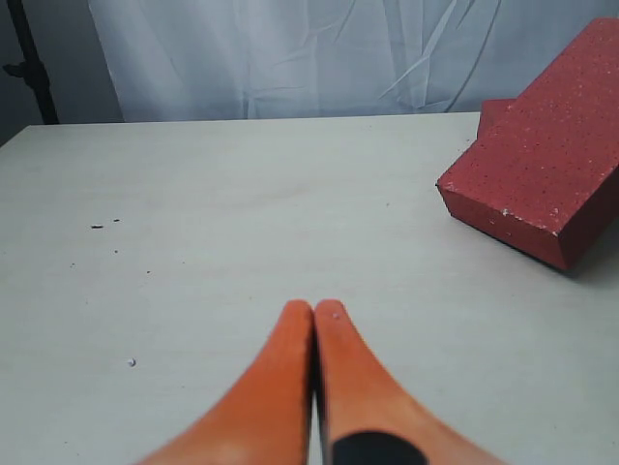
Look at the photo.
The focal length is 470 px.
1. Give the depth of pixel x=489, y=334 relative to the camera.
0.338 m.
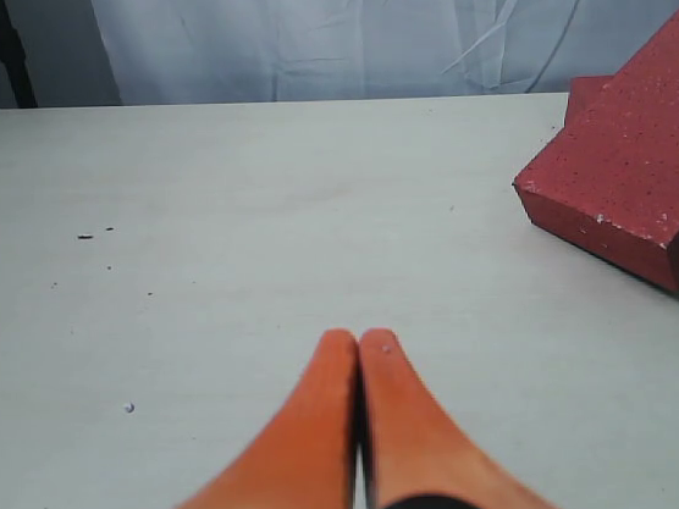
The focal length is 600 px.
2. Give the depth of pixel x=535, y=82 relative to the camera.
0.683 m.
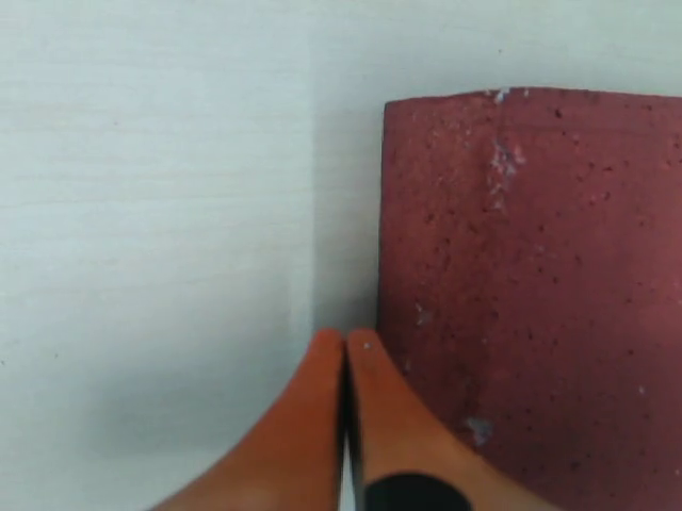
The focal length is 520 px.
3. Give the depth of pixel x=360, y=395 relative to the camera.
0.087 m.
